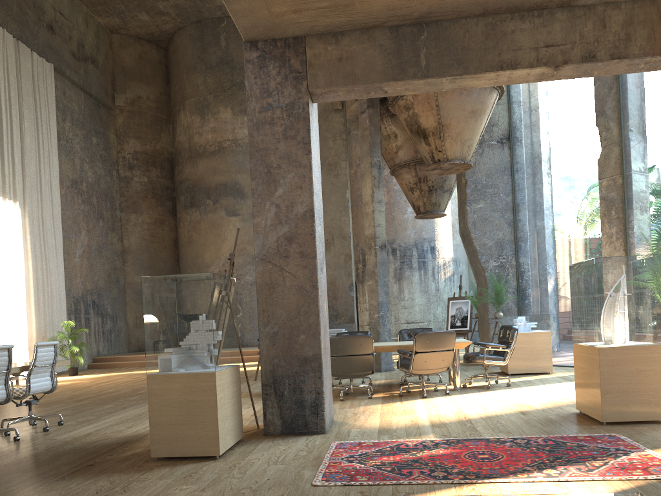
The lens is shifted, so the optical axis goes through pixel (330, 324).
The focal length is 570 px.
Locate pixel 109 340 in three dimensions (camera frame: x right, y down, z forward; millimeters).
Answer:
(-7283, 503, 18687)

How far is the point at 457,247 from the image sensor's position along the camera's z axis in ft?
64.1

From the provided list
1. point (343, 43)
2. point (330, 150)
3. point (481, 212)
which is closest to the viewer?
point (343, 43)

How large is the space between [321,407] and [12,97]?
13.3 metres

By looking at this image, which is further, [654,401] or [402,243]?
[402,243]

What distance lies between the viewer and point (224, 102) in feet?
63.2

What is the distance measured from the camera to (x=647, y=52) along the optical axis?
5129 millimetres

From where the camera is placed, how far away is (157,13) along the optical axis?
18806 mm

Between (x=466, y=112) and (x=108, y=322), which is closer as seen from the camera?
(x=466, y=112)

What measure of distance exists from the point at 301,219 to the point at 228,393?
181 centimetres

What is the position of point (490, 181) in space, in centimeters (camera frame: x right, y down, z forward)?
(327, -291, 1157)

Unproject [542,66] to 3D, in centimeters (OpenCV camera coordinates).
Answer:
(196, -238, 523)

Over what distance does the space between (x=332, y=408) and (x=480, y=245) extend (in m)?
6.79

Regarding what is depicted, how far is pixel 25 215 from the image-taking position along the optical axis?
47.3 feet

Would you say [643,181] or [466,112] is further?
[643,181]

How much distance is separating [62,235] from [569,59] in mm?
14592

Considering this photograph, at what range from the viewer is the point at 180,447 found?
15.4 feet

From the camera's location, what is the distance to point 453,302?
1476cm

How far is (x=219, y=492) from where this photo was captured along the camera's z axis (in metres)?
3.75

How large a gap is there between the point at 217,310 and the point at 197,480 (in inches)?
1957

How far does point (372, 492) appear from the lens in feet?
11.7

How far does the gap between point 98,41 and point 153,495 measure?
1970 cm

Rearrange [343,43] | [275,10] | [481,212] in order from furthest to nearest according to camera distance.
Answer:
[481,212] → [343,43] → [275,10]
